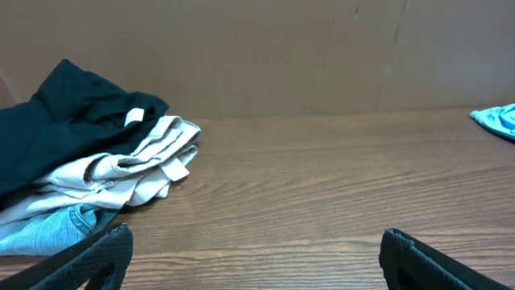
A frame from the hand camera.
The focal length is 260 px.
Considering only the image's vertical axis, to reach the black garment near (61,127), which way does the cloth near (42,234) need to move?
up
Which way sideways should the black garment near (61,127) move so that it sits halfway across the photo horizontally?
right
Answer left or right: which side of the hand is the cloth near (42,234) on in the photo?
left
